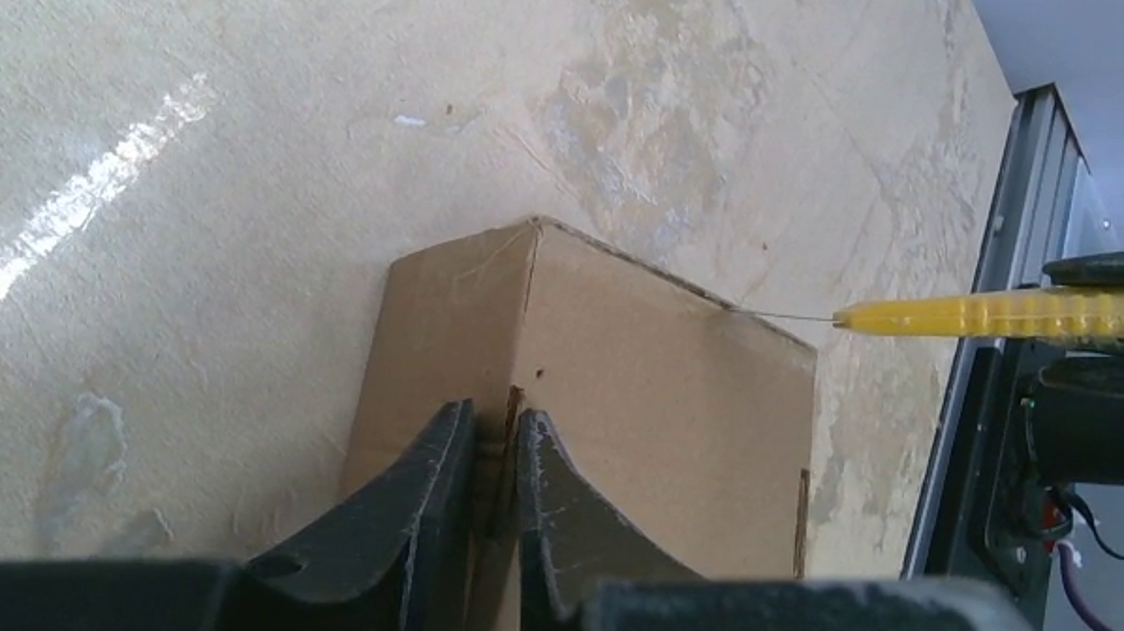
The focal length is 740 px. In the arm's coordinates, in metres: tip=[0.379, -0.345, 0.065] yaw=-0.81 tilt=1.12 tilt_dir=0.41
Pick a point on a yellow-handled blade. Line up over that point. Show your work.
Yellow-handled blade: at (1062, 314)
Spot straight below the gripper: (494, 421)
Offset right in the image ≈ 0.081 m
Offset up in the image ≈ 0.021 m
Image right, in the arm's axes = (cos(yaw), sin(yaw)) = (cos(-0.81), sin(-0.81)) = (0.689, -0.724)
Image up, in the arm's axes = (-sin(yaw), cos(yaw)) = (0.724, 0.689)
Move = offset right * image right + offset up * image up = 0.081 * (0.689, -0.724) + 0.021 * (0.724, 0.689) = (0.071, -0.044) m
Target = tip + move = (0.379, -0.345) + (0.071, -0.044) = (0.450, -0.389) m
Distance to move = sqrt(0.071^2 + (-0.044)^2) = 0.084 m
Already lined up (within 0.02 m)? 0.084 >= 0.02, so no
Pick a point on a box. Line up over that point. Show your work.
Box: at (679, 399)
Spot straight below the gripper: (494, 421)
Offset right in the image ≈ 0.048 m
Offset up in the image ≈ 0.005 m
Image right, in the arm's axes = (cos(yaw), sin(yaw)) = (cos(-0.81), sin(-0.81)) = (0.689, -0.724)
Image up, in the arm's axes = (-sin(yaw), cos(yaw)) = (0.724, 0.689)
Move = offset right * image right + offset up * image up = 0.048 * (0.689, -0.724) + 0.005 * (0.724, 0.689) = (0.037, -0.031) m
Target = tip + move = (0.379, -0.345) + (0.037, -0.031) = (0.416, -0.376) m
Distance to move = sqrt(0.037^2 + (-0.031)^2) = 0.048 m
Already lined up (within 0.02 m)? 0.048 >= 0.02, so no
